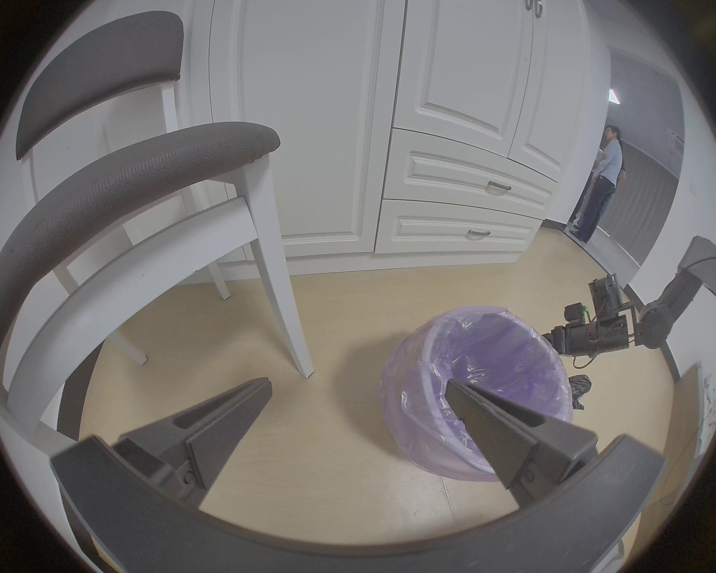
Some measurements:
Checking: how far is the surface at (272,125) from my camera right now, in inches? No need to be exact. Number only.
12

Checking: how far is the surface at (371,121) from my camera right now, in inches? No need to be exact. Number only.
14

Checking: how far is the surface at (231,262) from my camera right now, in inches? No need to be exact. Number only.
22

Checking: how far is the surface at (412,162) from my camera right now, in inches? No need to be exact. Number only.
17

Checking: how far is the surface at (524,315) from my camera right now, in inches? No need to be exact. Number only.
23

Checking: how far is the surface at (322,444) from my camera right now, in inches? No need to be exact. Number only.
12

